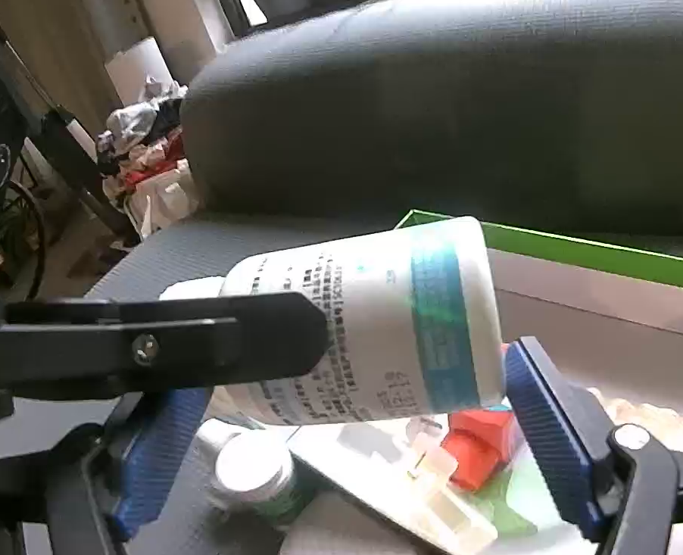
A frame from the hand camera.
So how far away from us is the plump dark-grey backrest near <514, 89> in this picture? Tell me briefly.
Estimated at 40.3 cm.
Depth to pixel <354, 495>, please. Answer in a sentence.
It's 21.0 cm away.
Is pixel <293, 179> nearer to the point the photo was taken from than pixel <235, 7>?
Yes
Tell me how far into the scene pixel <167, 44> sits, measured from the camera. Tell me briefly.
Roughly 134.8 cm.
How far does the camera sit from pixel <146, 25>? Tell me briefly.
Somewhere near 130.9 cm.
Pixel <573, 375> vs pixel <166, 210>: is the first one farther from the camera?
No
